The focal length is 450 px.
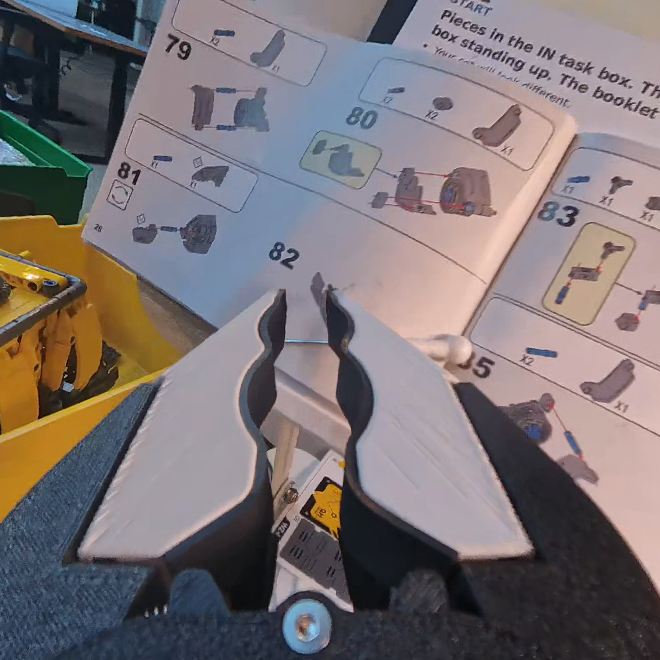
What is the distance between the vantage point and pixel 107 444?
7.8cm

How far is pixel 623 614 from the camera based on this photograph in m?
0.06

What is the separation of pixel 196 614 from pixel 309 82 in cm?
19.1

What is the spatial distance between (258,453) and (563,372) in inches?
4.56

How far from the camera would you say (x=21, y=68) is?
2893 mm

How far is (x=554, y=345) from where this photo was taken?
153mm

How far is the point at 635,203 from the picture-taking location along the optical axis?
0.15 m

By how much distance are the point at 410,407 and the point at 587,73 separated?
0.504 feet

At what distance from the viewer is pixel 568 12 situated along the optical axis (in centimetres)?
17.1

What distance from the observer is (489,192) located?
0.525 ft

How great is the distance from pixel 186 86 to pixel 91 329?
0.16m

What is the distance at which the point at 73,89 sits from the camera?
4104 mm

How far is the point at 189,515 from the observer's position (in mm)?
67

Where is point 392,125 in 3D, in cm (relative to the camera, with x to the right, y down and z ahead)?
(2.3, -7.5, 16.9)

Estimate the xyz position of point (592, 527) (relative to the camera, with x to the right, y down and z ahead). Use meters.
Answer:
(0.039, 0.030, 0.068)

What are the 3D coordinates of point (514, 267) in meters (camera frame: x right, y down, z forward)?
(0.064, -0.021, 0.160)
